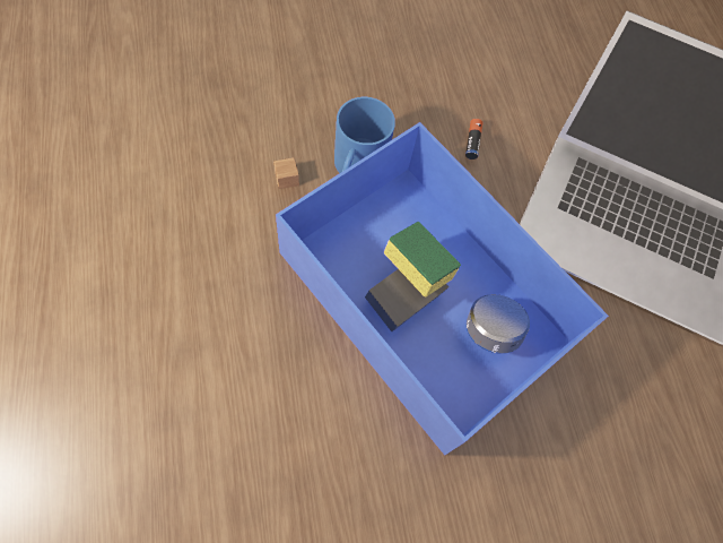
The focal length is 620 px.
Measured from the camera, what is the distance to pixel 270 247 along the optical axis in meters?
0.95

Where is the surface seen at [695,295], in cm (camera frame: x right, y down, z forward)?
(51.5, 3.7, 95.7)

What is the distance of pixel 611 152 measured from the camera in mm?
1040

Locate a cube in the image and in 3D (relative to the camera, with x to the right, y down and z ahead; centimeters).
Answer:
(286, 173), at (-11.7, -15.2, 96.4)

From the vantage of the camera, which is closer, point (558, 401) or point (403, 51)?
point (558, 401)

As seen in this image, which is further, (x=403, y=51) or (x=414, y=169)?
(x=403, y=51)

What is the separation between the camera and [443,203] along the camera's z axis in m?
0.99

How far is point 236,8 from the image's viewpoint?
1.14m

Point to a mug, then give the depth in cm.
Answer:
[362, 128], 101.2 cm

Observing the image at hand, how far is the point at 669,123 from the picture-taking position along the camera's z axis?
984 mm

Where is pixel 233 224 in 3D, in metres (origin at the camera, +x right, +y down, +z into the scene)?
(-0.198, -0.072, 0.959)

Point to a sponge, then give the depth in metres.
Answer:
(421, 258), 0.853 metres

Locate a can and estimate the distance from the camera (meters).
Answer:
(497, 324), 0.860 meters

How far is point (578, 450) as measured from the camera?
0.86 metres

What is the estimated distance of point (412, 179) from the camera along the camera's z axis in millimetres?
1013

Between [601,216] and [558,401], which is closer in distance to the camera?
[558,401]

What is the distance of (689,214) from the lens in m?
1.01

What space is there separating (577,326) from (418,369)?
233mm

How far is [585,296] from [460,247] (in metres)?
0.22

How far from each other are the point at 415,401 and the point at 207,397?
0.934 ft

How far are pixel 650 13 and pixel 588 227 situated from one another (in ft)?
1.73
